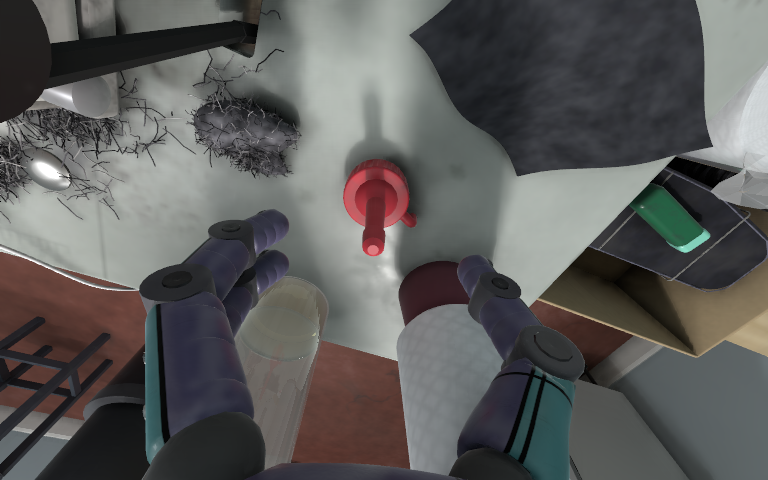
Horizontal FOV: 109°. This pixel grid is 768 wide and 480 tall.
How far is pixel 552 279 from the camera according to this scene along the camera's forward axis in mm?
185

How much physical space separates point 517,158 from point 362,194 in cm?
8.3

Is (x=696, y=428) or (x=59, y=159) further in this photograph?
(x=696, y=428)

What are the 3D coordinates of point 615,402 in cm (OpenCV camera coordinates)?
(101.1, 71.0, 119.9)

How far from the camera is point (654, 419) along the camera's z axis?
3.761 ft

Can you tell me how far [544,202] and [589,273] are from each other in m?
0.401

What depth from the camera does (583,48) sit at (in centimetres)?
12.0

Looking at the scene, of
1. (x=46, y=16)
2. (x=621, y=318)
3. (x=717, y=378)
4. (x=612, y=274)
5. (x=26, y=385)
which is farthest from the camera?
(x=26, y=385)

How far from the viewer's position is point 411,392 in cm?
11.7

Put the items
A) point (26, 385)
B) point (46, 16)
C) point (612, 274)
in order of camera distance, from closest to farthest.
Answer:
point (46, 16) < point (612, 274) < point (26, 385)

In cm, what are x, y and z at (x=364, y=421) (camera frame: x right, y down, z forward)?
(-11.9, 111.0, 167.9)

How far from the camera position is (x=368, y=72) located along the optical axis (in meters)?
0.126

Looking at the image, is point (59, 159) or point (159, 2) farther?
point (59, 159)

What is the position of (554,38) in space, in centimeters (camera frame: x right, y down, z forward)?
(7.3, -8.7, 11.8)

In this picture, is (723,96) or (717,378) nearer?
(723,96)

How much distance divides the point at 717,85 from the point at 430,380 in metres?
0.189

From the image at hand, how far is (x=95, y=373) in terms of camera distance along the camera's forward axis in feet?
4.325

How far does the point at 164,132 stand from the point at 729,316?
0.581m

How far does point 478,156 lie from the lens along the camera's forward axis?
144mm

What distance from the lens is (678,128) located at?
136 millimetres

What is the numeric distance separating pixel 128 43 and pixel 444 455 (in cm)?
15.0

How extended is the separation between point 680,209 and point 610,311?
0.493 ft

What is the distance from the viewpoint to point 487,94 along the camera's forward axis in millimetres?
129
